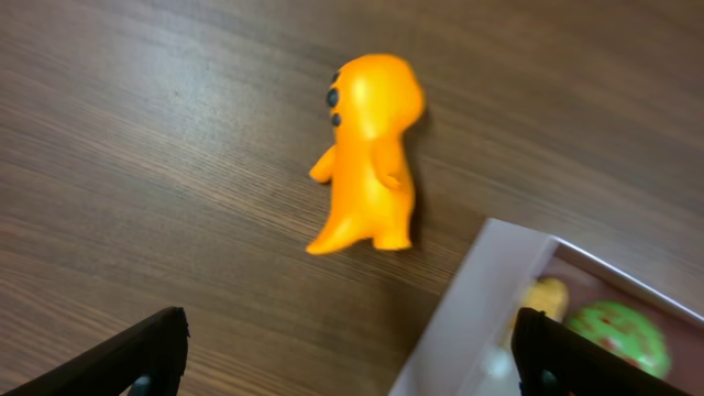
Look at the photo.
Input: How far off is the spot at [499, 240] from the spot at [73, 31]? Answer in meters. Just the number.
Output: 0.378
Input: How far is the spot at [207, 30] from the spot at [601, 198]? Answer in meters. Just the number.
Output: 0.367
Input: depth from camera for the spot at [370, 165]
Answer in meters. Just the number.
Output: 0.240
Input: Distance of the spot at [207, 30] from the lens? Answer in meters. Just the number.
Output: 0.291
Input: Distance from the spot at [659, 196] to the spot at [370, 165]? Answer in meters. Just the number.
Output: 0.273
